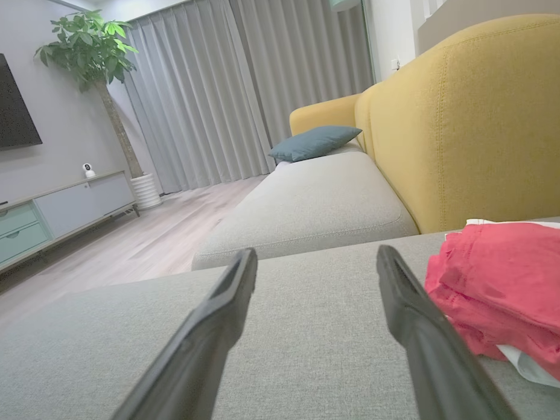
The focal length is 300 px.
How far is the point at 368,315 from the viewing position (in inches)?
11.23

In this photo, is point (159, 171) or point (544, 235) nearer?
point (544, 235)

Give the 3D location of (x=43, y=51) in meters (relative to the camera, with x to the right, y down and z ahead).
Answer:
(-2.115, -1.417, 2.913)

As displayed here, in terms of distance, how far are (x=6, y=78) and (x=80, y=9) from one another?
1.50 metres

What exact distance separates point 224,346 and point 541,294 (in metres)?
0.21

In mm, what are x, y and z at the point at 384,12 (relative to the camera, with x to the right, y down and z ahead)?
(817, -1545, 2342)

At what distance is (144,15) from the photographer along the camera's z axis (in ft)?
12.26

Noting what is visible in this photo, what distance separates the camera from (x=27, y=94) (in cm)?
275.2

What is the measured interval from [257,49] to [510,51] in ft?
12.01

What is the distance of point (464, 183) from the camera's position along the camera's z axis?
520 mm

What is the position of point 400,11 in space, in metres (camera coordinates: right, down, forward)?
(0.745, -1.233, 1.836)

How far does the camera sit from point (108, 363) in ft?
1.10

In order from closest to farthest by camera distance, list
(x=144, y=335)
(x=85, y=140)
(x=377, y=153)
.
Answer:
(x=144, y=335) < (x=377, y=153) < (x=85, y=140)

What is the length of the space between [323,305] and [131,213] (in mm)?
3698

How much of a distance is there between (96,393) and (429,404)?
13.68 inches

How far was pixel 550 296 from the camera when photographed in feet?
0.56

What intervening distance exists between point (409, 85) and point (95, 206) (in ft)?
9.46

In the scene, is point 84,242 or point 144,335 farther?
point 84,242

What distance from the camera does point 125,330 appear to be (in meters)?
0.39

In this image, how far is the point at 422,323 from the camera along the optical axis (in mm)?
69

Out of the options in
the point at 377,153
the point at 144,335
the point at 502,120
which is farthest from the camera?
the point at 377,153

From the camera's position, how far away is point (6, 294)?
1.94 m

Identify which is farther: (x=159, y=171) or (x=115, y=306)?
(x=159, y=171)
